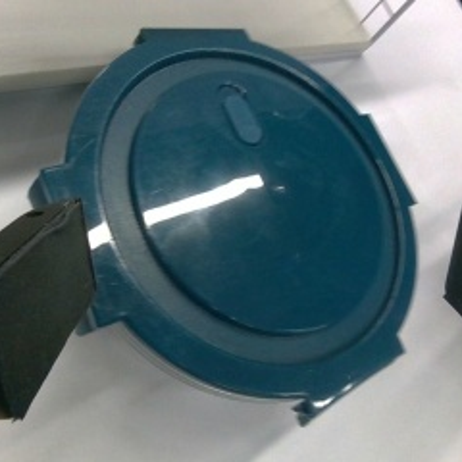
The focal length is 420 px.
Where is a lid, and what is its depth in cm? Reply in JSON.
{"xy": [258, 203], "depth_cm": 15.2}
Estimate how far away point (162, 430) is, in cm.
17.3
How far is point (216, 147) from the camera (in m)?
0.152
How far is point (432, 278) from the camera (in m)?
0.286
